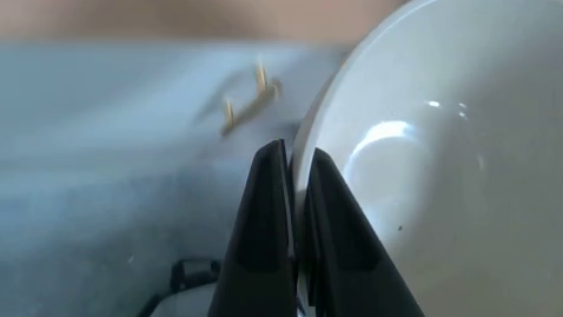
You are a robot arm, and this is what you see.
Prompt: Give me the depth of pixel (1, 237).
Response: Pixel (1, 237) sits about 77.4 centimeters away.

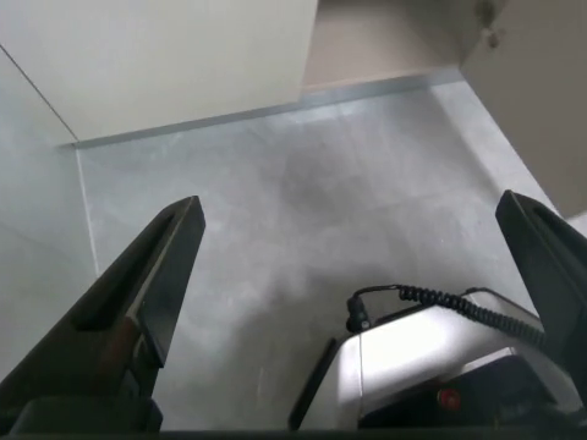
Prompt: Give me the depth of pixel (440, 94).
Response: Pixel (440, 94) sits about 95.8 centimeters away.

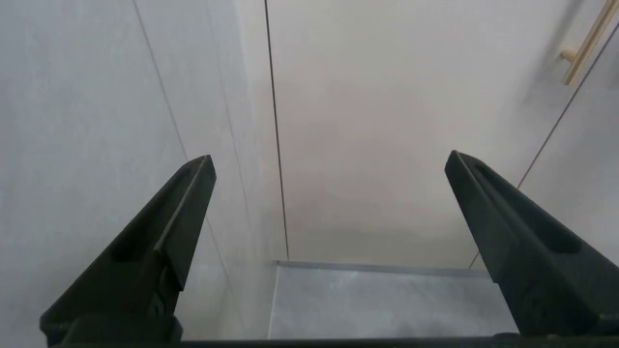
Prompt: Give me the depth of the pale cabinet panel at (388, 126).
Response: The pale cabinet panel at (388, 126) sits about 58.4 centimeters away.

